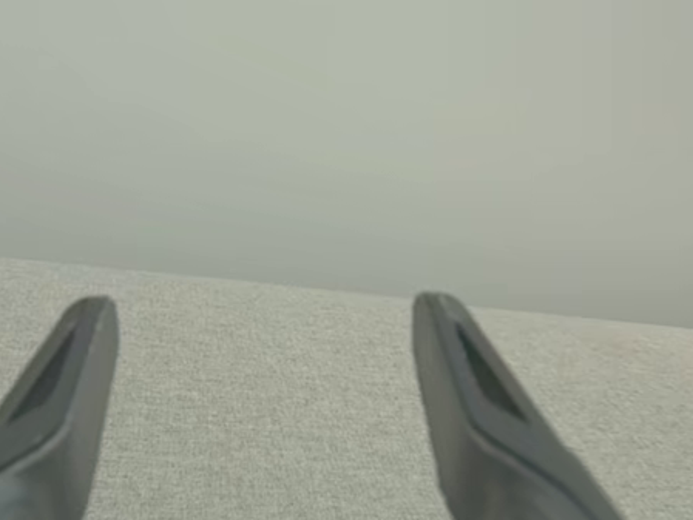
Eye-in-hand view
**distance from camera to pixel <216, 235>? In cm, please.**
70.5

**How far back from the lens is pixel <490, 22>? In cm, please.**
65.0

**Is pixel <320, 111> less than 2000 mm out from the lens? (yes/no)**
Yes.

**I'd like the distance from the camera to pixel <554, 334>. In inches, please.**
20.5

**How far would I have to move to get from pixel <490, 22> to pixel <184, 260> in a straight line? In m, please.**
0.341

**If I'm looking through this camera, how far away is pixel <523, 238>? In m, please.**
0.754

